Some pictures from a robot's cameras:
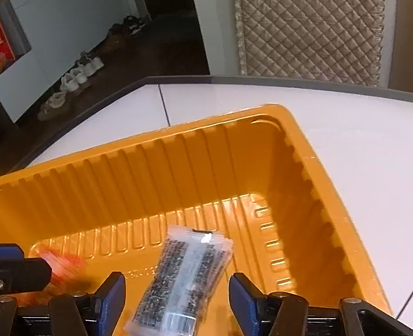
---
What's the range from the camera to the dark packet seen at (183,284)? 19.7cm
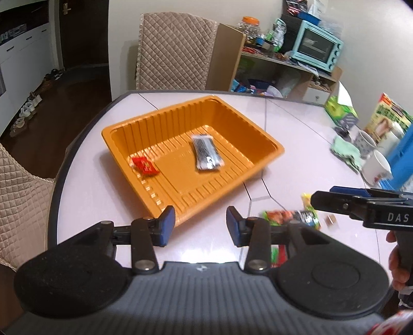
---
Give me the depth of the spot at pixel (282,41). 104.4cm
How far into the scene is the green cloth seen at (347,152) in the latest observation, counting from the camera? 47.6cm
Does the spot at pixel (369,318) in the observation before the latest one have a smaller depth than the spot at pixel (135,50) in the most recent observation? yes
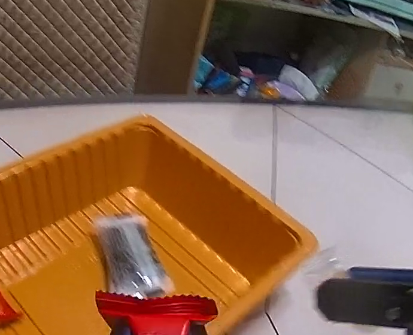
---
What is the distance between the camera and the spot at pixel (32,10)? 98.5cm
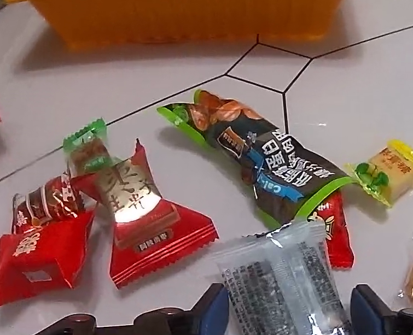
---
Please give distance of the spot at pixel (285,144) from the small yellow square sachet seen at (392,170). 5.6cm
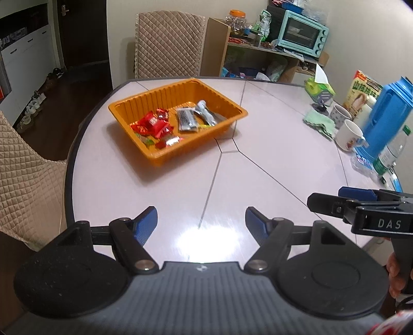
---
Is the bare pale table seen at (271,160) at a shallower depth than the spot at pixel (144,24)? yes
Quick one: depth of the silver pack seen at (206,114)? 48.9cm
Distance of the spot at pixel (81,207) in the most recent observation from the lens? 30.8cm
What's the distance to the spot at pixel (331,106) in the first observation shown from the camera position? 34.4cm
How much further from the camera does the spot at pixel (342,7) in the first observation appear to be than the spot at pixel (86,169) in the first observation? 53.2cm
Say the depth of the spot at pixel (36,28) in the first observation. 183.6cm
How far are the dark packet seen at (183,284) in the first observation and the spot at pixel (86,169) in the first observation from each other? 11.6cm
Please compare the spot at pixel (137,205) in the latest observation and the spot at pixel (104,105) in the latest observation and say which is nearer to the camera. the spot at pixel (137,205) in the latest observation
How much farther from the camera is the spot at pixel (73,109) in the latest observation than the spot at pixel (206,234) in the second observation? 132.0cm
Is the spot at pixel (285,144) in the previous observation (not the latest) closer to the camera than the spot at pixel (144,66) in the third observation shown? yes
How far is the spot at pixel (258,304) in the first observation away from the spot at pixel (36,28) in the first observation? 228.8cm
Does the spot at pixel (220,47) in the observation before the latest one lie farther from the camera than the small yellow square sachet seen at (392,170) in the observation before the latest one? yes
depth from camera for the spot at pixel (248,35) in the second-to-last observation 29.8cm
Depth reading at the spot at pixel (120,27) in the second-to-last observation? 30.2cm
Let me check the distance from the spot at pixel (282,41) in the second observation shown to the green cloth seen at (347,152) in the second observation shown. 98.6cm
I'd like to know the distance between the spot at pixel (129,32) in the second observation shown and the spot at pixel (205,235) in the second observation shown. 127.2cm
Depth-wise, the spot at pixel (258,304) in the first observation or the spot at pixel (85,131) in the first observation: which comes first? the spot at pixel (258,304) in the first observation
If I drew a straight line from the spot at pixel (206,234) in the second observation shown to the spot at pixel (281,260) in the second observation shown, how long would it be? 12.3cm
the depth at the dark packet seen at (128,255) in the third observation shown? 34.4cm
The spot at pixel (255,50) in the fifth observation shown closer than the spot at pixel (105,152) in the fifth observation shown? no
